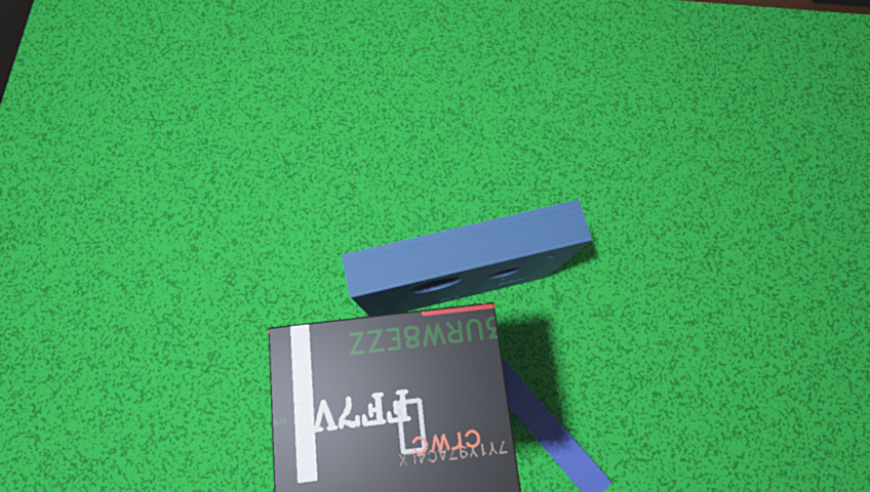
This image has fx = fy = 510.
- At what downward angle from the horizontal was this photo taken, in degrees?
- About 76 degrees.
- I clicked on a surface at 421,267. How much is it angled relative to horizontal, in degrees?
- About 0 degrees.
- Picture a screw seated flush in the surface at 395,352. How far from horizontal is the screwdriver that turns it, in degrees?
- About 90 degrees.
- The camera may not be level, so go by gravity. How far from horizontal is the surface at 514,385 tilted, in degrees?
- About 0 degrees.
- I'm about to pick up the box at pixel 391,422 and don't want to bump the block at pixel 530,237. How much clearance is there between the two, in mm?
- About 28 mm.
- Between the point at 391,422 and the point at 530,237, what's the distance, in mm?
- About 180 mm.
